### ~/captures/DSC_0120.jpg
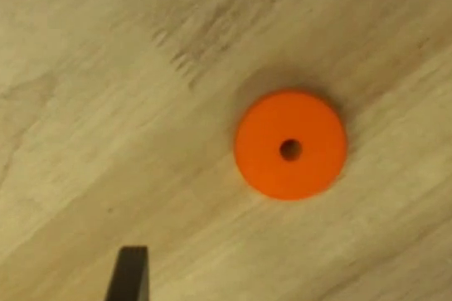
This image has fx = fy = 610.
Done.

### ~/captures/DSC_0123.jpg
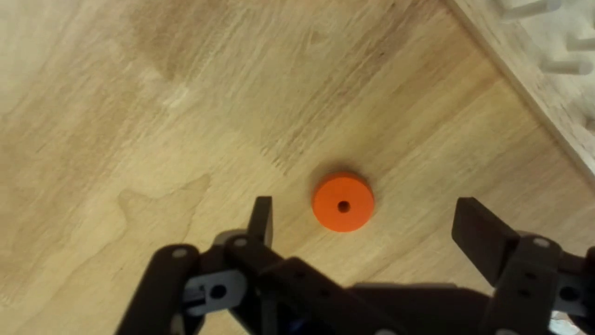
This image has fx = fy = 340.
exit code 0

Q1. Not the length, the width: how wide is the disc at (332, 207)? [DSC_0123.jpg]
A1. It measures about 3.6 cm.

